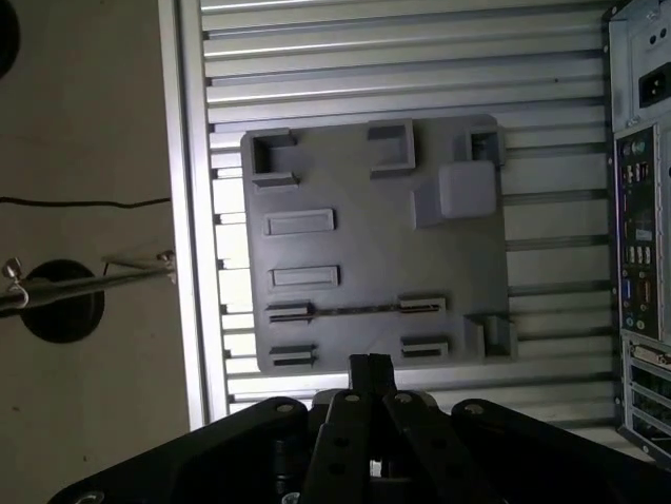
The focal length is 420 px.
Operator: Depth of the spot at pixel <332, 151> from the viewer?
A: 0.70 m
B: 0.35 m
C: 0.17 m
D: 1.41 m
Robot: B
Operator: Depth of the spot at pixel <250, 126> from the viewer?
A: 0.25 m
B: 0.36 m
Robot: B
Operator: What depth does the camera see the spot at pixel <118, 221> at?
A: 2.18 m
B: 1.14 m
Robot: B
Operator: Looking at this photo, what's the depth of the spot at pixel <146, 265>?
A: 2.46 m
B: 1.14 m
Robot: B
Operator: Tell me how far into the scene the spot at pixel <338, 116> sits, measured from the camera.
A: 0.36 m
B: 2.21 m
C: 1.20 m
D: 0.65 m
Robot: A
